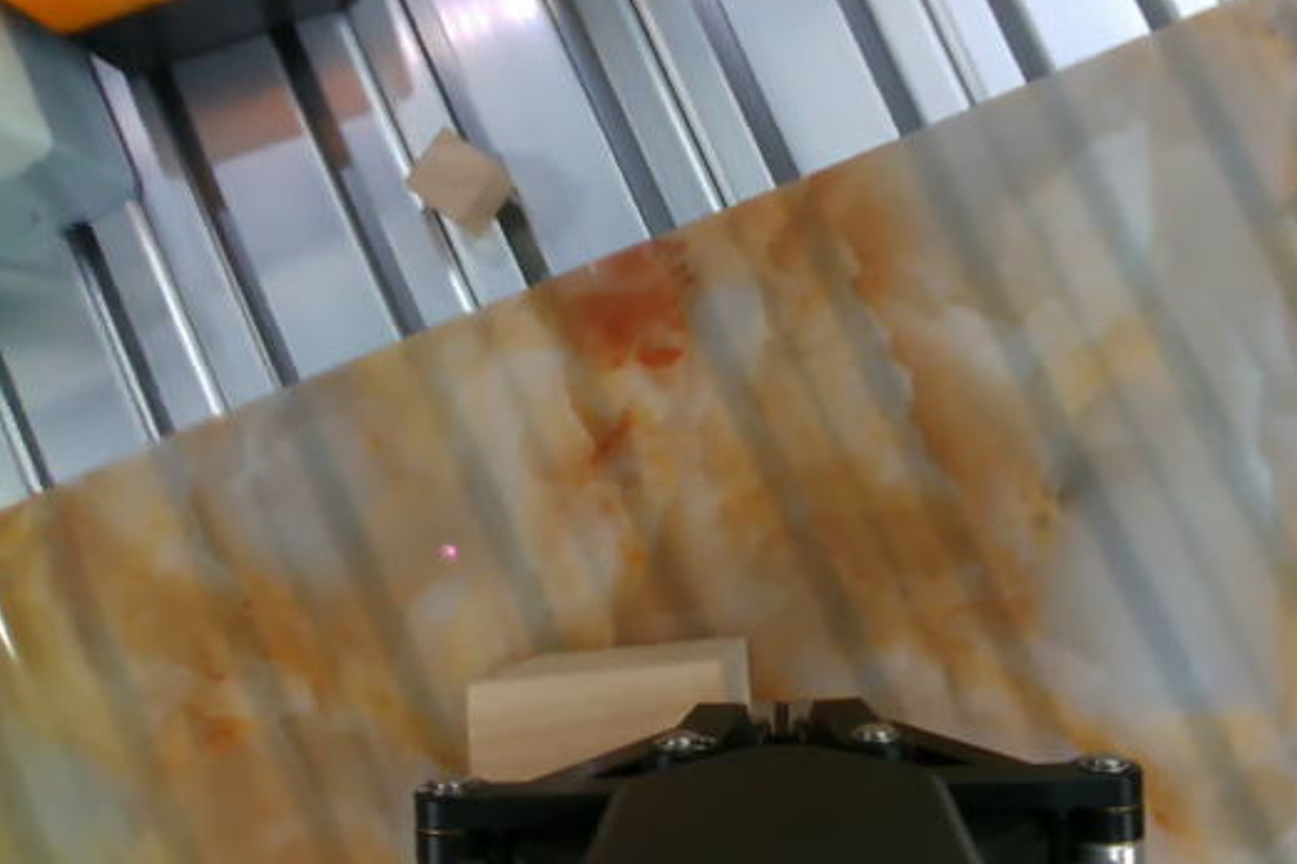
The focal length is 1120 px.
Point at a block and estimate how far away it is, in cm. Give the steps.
Pixel: (459, 180)
Opposite edges: (440, 213), (480, 153)
Size in pixels = sqrt((480 - 440)^2 + (213 - 153)^2) = 72 px
Real size ≈ 2.0 cm
Depth = focal length * real size / size in pixels = 1120 * 2.0 / 72 = 31.1 cm
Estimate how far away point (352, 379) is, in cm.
33.2
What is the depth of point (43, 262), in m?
0.339
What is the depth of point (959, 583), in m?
0.324
